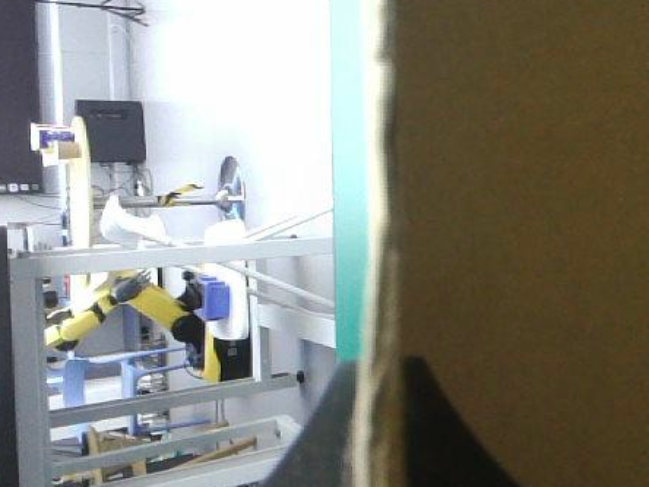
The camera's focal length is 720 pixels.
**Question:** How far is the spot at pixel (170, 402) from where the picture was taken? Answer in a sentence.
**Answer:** The spot at pixel (170, 402) sits 107.3 inches from the camera.

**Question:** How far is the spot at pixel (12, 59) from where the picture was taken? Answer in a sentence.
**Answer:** The spot at pixel (12, 59) sits 181.9 inches from the camera.

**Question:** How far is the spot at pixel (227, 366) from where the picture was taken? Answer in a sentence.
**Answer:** The spot at pixel (227, 366) sits 116.1 inches from the camera.

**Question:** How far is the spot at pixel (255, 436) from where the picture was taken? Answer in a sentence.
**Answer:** The spot at pixel (255, 436) sits 106.6 inches from the camera.

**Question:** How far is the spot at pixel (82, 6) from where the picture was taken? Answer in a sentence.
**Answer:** The spot at pixel (82, 6) sits 186.4 inches from the camera.

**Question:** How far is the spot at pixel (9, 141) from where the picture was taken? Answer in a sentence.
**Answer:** The spot at pixel (9, 141) sits 182.9 inches from the camera.

